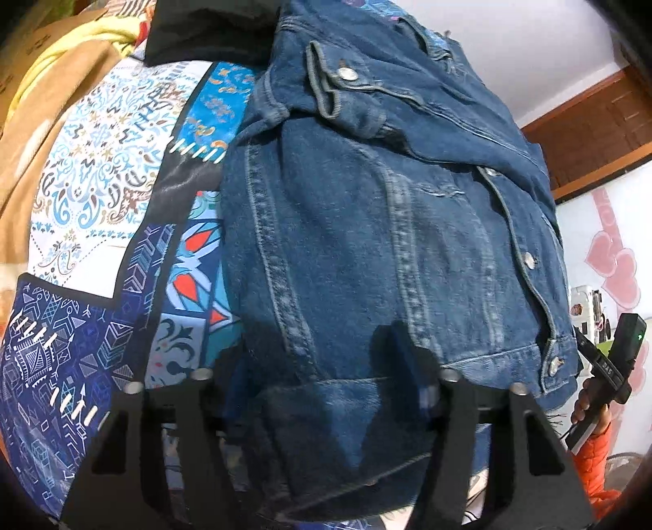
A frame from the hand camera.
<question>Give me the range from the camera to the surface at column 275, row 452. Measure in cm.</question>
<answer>8.3 centimetres</answer>
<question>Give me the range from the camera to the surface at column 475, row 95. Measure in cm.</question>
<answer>24.4 centimetres</answer>
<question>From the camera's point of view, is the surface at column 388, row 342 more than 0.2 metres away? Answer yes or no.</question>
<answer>no</answer>
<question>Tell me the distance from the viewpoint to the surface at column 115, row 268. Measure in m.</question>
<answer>0.115 metres</answer>
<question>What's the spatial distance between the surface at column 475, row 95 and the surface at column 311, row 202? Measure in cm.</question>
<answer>31.7 centimetres</answer>
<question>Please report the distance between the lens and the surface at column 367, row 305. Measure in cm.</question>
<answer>11.5 centimetres</answer>
